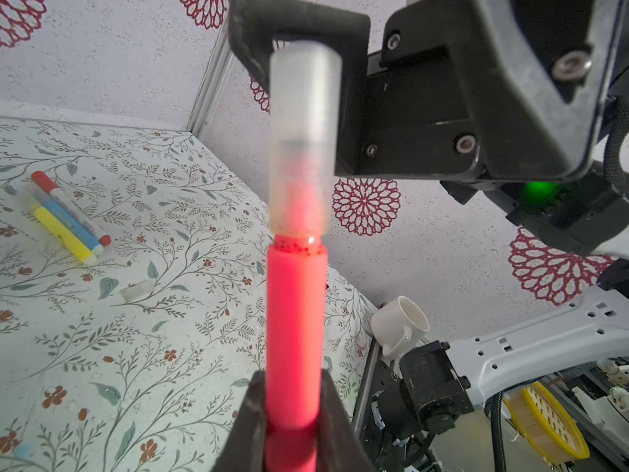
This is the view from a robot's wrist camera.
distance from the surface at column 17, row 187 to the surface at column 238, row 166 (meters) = 0.509
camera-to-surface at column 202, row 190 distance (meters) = 0.579
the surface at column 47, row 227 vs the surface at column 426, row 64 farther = surface at column 47, row 227
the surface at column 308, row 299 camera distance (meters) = 0.063
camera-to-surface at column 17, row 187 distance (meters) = 0.328
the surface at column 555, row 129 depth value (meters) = 0.073
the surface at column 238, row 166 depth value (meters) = 0.788
